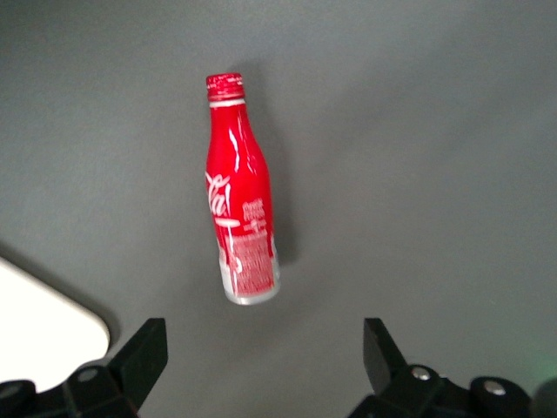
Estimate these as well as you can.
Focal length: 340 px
i need the depth for the coke bottle at pixel (x=241, y=221)
I need it in millimeters. A rough figure will do. Leave out the unit.
Answer: 251
Find the depth of the cream tray at pixel (x=43, y=312). I need it in millimeters. A rough figure will do. Leave out the unit.
Answer: 323
how far away is the cream tray at pixel (x=43, y=312) from the coke bottle at pixel (x=241, y=221)
I need it in millimeters. A rough figure will do. Leave out the unit.
Answer: 232
To pick up the coke bottle at pixel (x=241, y=221), how wide is it across in millimeters? A rough figure will do. Leave out the unit.
Answer: 48
